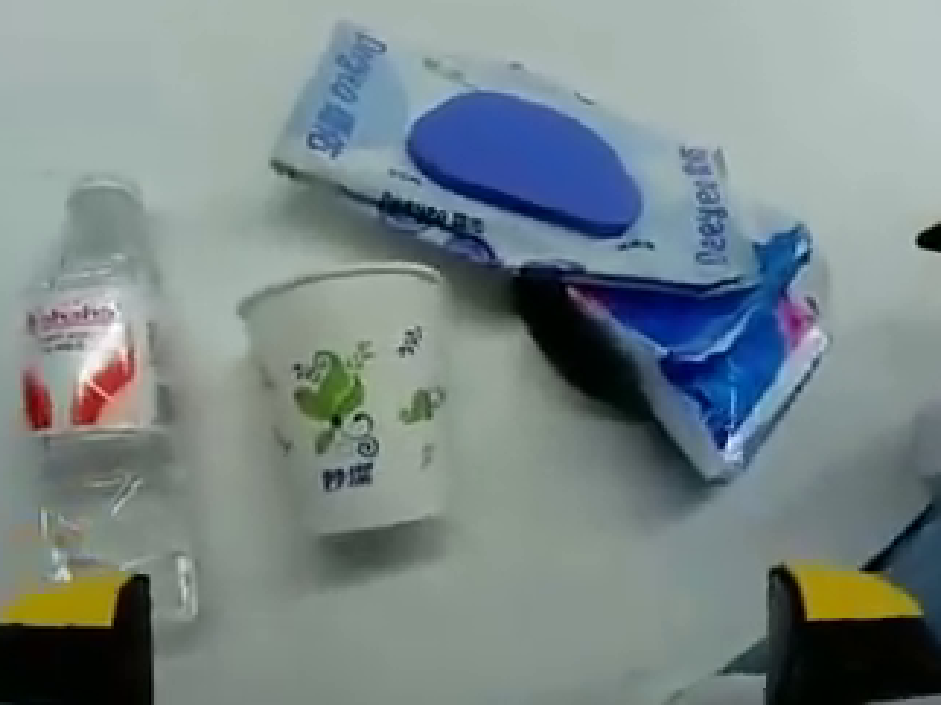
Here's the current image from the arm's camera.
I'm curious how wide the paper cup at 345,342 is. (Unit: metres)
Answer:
0.056 m wide.
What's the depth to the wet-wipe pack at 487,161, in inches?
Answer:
Maybe 10.4 in.
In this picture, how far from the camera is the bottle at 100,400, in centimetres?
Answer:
I'd estimate 16.3 cm.
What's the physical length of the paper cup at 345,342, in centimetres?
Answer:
8.0 cm.
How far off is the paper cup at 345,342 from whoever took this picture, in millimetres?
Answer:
That's 184 mm.
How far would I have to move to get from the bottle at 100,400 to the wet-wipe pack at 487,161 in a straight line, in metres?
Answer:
They're about 0.183 m apart.
